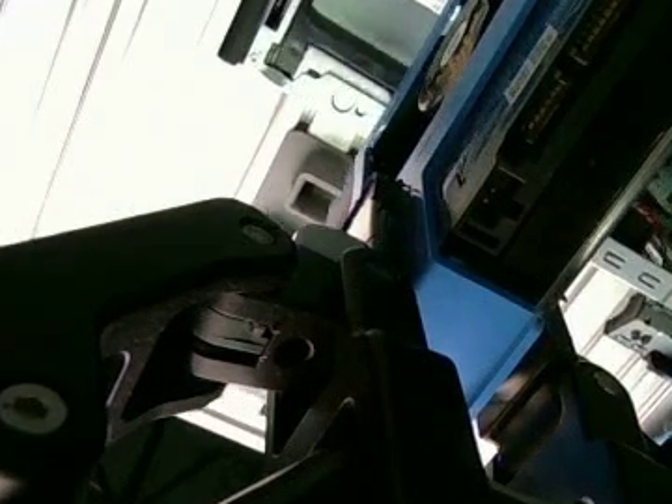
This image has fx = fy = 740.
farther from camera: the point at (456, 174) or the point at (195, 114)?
point at (195, 114)

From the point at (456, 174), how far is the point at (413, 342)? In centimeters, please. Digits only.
5.4

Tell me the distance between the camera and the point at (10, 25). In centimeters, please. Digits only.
50.7

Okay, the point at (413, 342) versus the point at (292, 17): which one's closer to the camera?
point at (413, 342)

